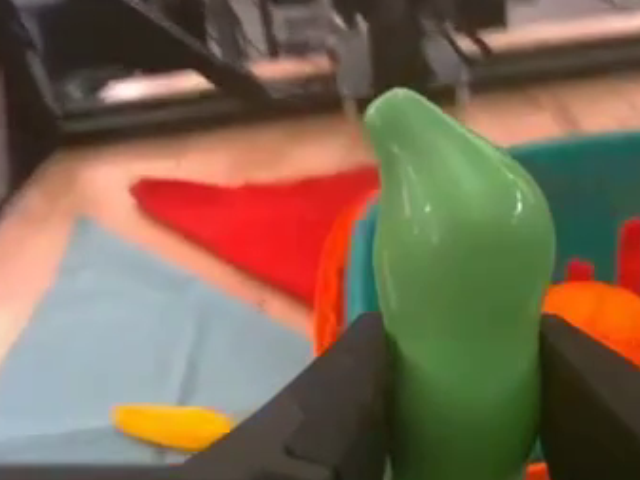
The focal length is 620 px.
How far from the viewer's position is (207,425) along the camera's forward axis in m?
0.29

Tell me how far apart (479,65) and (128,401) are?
458 millimetres

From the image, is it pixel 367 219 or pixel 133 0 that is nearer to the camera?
pixel 367 219

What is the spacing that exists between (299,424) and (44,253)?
1.493 ft

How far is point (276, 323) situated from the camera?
1.176 ft

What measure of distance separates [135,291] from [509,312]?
13.97 inches

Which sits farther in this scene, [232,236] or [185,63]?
[185,63]

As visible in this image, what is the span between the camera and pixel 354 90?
58.8 centimetres

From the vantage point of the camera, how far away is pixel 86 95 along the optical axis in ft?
2.21

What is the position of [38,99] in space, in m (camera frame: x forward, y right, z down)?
(0.623, -0.263, -0.133)

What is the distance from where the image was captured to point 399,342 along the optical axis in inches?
3.54

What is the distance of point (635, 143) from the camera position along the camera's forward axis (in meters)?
0.27

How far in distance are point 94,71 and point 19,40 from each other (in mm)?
81

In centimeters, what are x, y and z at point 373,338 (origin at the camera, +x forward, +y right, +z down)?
(9.6, 0.9, 1.5)

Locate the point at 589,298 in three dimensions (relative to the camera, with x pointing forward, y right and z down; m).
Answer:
(0.237, 0.109, 0.024)

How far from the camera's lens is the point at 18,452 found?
312 mm

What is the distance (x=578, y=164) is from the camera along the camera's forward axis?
0.27 meters

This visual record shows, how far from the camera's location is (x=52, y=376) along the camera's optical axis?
13.95 inches

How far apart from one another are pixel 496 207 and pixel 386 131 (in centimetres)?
2.7

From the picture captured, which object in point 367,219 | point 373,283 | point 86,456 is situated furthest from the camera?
point 86,456

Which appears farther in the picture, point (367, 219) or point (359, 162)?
point (359, 162)

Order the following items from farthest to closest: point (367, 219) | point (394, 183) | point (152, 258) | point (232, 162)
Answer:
point (232, 162) > point (152, 258) > point (367, 219) > point (394, 183)

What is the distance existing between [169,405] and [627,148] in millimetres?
253
